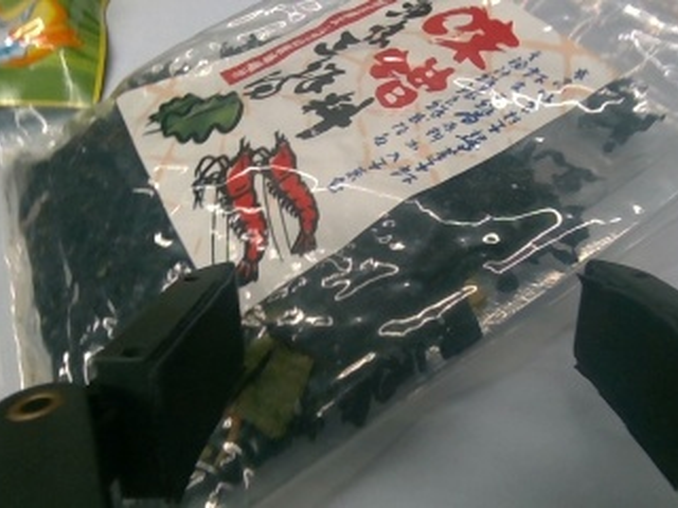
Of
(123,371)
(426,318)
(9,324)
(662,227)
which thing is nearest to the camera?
(123,371)

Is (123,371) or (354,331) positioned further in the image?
(354,331)

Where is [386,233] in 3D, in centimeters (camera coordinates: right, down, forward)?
(1.1, -0.5, 10.6)

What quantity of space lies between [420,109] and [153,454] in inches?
4.00

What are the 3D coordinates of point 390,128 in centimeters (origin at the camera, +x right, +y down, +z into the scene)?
(1.4, -3.4, 12.2)

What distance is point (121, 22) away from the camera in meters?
0.26

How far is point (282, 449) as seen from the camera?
0.333 feet

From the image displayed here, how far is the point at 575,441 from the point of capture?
107 millimetres

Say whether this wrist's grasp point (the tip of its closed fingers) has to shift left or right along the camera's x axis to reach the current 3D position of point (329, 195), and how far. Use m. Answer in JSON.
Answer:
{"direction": "left", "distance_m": 0.019}

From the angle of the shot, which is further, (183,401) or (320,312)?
(320,312)

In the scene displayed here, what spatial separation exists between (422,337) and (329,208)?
0.04 meters

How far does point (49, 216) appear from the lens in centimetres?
14.1

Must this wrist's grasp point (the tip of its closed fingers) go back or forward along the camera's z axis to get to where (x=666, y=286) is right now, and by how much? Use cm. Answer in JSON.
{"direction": "back", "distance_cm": 3.8}

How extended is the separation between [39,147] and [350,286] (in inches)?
7.17

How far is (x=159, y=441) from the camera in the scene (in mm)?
63

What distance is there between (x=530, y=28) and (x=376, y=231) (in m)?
0.08

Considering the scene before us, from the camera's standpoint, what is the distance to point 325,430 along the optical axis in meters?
0.10

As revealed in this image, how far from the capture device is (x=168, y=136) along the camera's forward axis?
0.452 ft

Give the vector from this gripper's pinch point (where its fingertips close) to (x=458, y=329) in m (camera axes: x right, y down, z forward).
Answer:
(0.010, 0.010, -0.011)

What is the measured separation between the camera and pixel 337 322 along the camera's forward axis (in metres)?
0.10

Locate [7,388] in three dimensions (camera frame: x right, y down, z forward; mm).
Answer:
(-102, 41, 148)

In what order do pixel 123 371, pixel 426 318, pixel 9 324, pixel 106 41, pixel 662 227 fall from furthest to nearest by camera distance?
1. pixel 106 41
2. pixel 9 324
3. pixel 662 227
4. pixel 426 318
5. pixel 123 371

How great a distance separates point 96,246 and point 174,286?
59mm

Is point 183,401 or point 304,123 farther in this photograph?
point 304,123

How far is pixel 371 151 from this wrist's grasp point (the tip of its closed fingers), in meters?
0.03

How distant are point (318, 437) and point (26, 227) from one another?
11.2 centimetres

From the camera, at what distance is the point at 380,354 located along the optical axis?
0.10 metres
